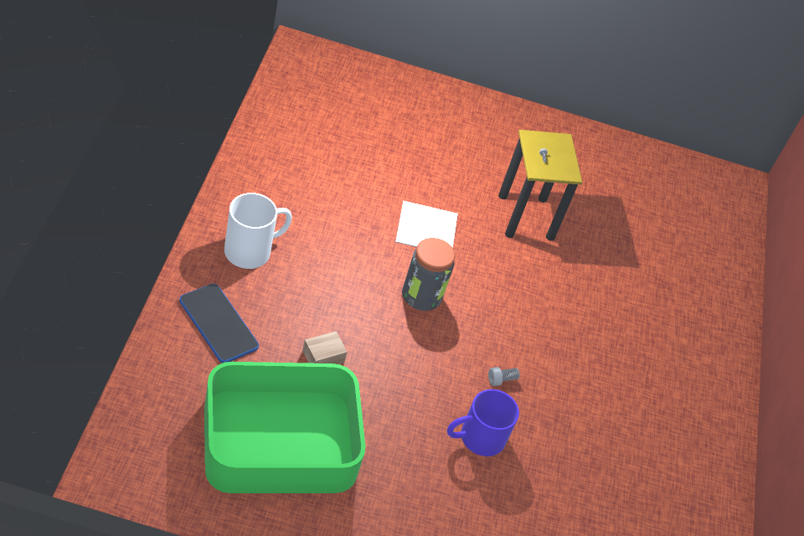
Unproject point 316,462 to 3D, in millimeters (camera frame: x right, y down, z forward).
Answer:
(-132, 303, 1975)

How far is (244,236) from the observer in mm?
2137

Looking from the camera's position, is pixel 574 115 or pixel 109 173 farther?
pixel 109 173

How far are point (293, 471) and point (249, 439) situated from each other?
0.409 ft

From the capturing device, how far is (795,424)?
2012 mm

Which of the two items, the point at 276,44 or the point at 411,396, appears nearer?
the point at 411,396

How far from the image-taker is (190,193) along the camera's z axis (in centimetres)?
349.4

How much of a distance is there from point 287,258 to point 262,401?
30.9 centimetres

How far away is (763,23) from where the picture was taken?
2375 millimetres

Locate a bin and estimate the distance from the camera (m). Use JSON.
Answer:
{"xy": [282, 428], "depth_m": 2.003}

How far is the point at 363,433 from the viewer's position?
194.0cm

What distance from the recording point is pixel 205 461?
1.93 meters

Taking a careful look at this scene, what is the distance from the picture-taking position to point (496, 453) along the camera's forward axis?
2.05 metres

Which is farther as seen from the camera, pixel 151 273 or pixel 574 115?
pixel 151 273

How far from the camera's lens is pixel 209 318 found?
2.11 meters

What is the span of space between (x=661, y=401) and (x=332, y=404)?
577 mm

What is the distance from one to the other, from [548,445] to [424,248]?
389 millimetres

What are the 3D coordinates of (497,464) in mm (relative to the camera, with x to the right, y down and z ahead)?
(154, 316, 2042)

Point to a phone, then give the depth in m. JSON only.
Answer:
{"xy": [219, 322], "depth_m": 2.104}
